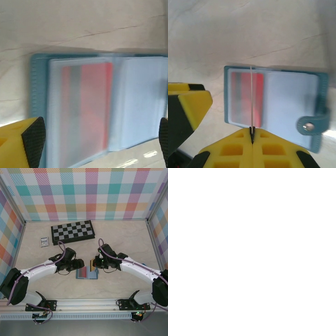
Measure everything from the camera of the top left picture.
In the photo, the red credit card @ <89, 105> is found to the left of the gripper.
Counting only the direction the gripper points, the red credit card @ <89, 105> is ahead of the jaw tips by 5.6 centimetres.
